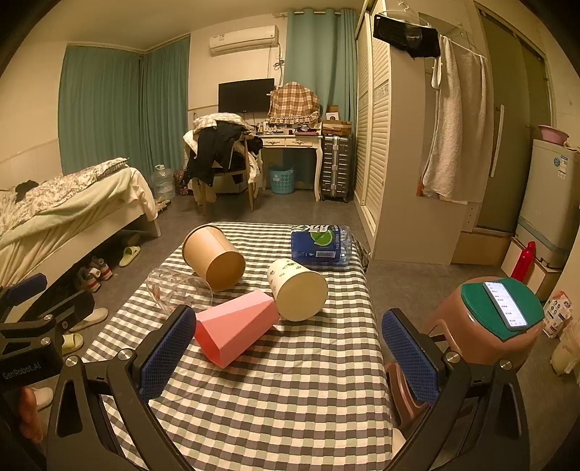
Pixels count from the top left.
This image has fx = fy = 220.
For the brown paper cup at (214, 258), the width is 7.4cm.
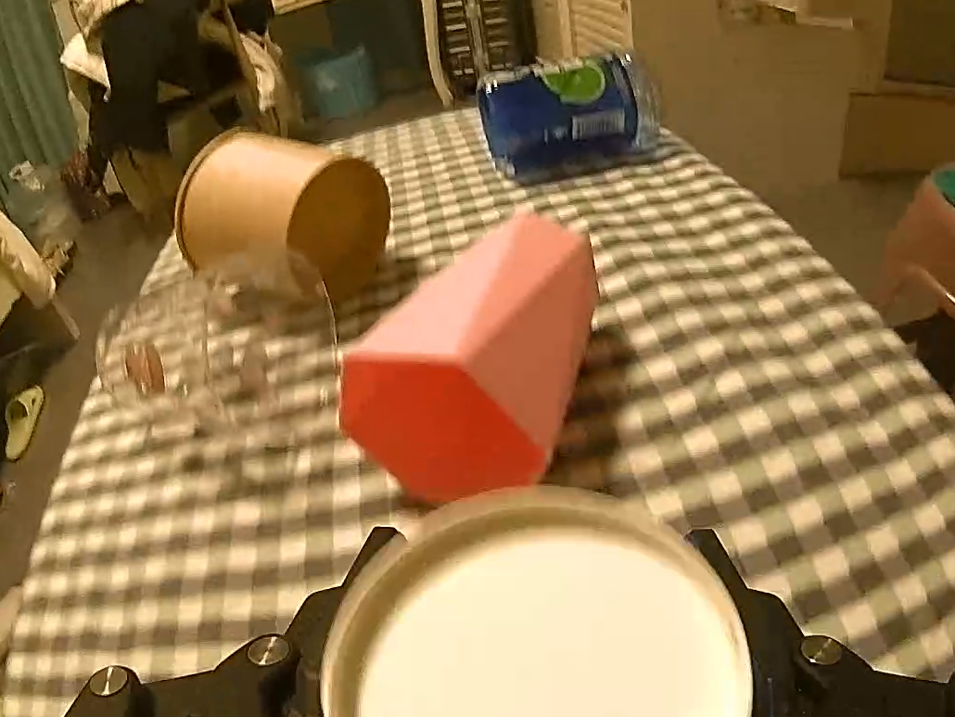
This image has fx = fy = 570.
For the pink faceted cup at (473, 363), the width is 6.0cm.
